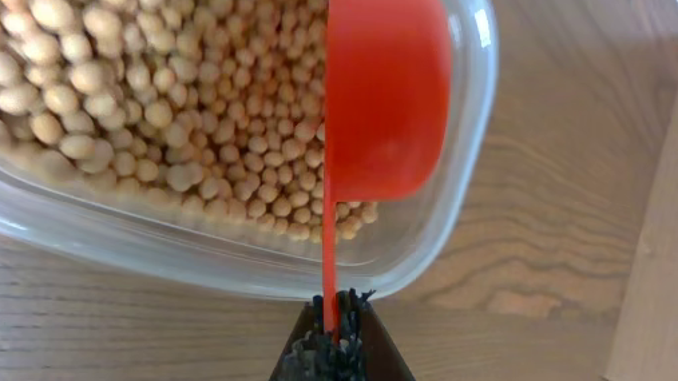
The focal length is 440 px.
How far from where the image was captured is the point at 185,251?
0.103 m

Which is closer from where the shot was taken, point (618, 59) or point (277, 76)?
point (277, 76)

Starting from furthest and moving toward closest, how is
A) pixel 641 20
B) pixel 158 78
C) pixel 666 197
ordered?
1. pixel 666 197
2. pixel 641 20
3. pixel 158 78

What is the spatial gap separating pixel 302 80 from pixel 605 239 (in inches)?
17.08

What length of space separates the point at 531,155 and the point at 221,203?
280mm

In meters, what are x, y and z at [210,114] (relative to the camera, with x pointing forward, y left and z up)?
(0.118, 0.035, 0.021)

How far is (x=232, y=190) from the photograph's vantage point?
12.7 cm

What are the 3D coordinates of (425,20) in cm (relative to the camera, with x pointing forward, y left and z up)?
(10.0, -2.0, 3.9)

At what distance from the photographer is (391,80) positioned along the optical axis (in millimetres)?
98

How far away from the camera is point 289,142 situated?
135 mm

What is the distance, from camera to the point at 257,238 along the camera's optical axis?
0.135 metres

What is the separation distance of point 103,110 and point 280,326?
0.144 m

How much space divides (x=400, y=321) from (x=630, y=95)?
35.1 centimetres

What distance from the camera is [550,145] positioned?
354mm

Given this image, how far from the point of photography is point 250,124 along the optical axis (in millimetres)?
127

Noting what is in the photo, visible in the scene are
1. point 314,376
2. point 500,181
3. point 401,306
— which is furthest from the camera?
point 500,181

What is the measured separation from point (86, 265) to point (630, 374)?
0.556m

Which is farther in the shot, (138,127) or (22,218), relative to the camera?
(138,127)

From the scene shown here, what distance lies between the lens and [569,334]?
1.401 ft

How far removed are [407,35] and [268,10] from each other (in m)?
0.048

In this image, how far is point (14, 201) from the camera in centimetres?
7.9

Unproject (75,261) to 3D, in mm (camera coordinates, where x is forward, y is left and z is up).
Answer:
(150, 93, -25)

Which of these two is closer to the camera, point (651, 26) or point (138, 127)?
point (138, 127)
